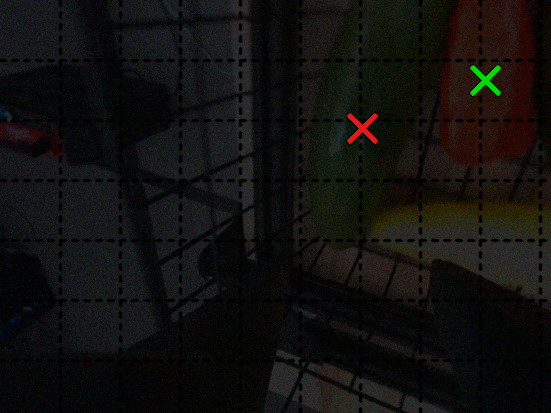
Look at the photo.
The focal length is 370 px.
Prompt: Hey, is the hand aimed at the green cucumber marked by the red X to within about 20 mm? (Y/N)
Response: N

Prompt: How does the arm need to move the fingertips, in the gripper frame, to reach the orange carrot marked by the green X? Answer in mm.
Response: It's 53 mm right, 53 mm up and 57 mm forward.

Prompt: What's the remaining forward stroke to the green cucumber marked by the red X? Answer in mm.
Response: Roughly 79 mm ahead of the tips.

